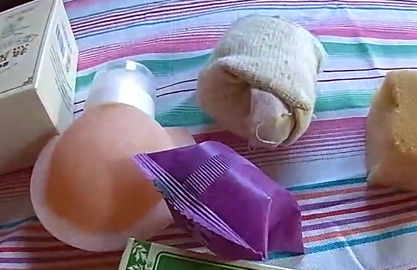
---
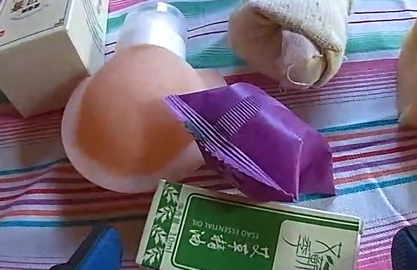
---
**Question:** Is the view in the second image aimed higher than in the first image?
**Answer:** no

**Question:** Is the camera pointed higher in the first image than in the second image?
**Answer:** yes

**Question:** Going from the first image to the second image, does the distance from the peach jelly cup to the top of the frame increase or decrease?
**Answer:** decrease

